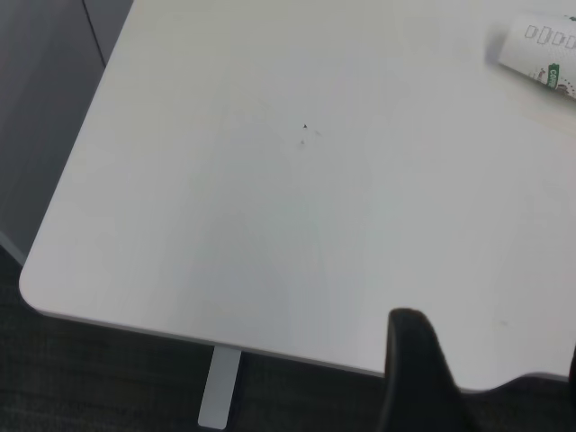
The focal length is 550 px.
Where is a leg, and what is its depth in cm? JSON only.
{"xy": [219, 388], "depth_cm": 111.4}
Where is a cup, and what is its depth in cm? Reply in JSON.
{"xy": [541, 61], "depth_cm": 58.3}
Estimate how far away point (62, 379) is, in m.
1.14
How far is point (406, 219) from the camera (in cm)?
53.1
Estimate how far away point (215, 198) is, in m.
0.53
